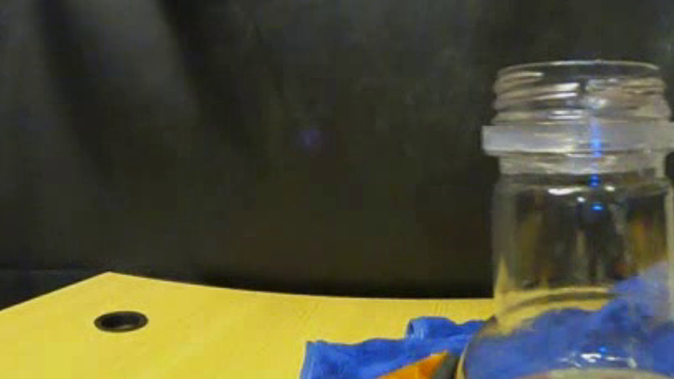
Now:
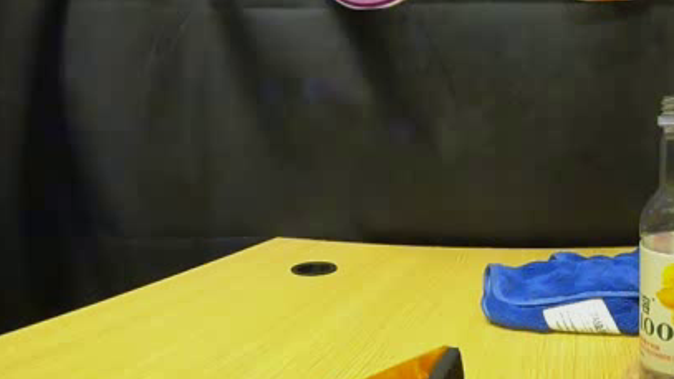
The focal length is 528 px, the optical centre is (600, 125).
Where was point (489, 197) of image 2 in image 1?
[335, 234]
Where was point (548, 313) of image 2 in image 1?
out of view
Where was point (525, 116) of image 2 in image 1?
[374, 123]
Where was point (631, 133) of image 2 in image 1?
hidden
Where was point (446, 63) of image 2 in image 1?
[273, 51]
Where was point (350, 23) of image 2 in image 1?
[170, 3]
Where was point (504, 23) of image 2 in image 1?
out of view
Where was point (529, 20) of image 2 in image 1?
out of view
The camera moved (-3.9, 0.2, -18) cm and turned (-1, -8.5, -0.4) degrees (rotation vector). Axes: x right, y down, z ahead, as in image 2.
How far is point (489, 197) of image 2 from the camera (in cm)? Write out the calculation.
Match in image 1: (335, 234)
Lens distortion: too large to triangulate
Depth by eye ≈ 65.2 cm
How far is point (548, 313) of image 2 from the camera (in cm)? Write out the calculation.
Match in image 1: out of view, so can't triangulate
Depth by eye ≈ 40.7 cm
